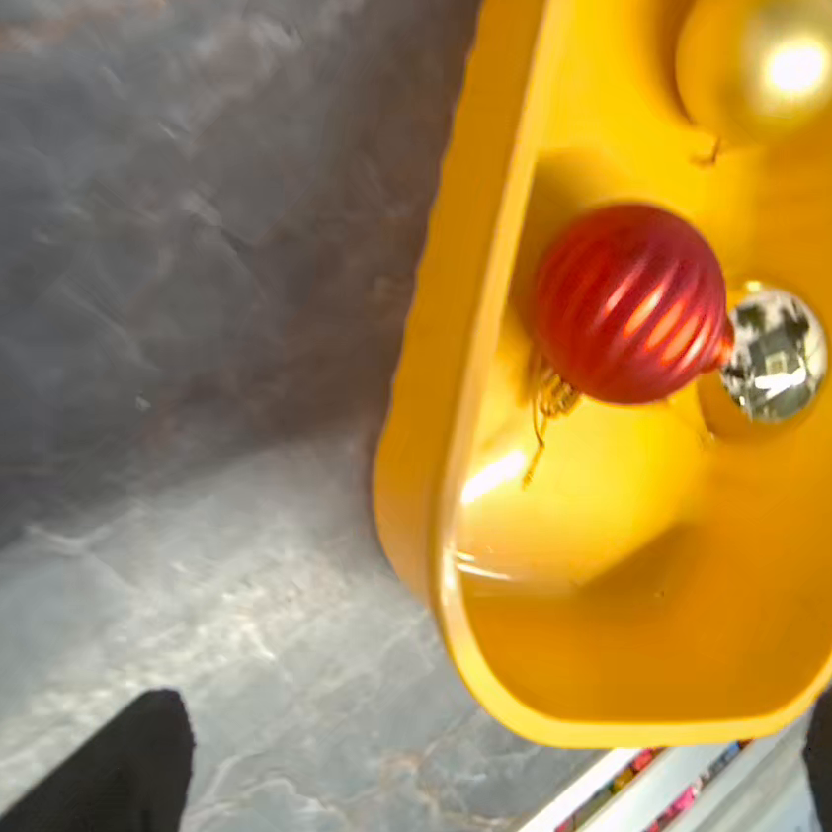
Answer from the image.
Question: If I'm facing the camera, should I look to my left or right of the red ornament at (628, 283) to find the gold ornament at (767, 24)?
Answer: Left

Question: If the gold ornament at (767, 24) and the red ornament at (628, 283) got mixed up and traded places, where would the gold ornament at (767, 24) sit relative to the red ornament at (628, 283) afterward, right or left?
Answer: Left

